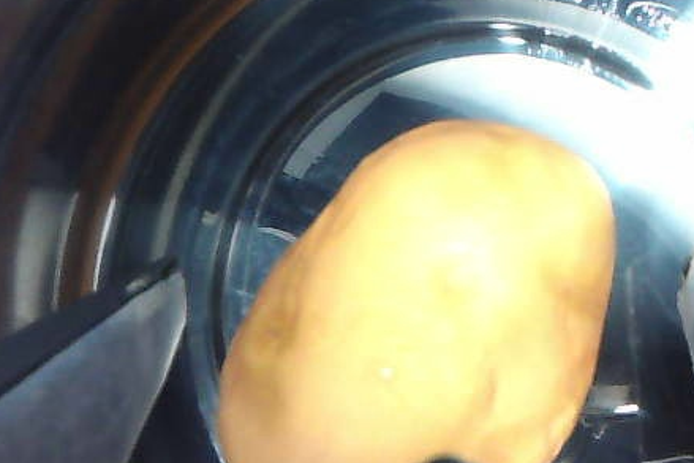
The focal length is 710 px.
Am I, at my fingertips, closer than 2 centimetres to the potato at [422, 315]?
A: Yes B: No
B
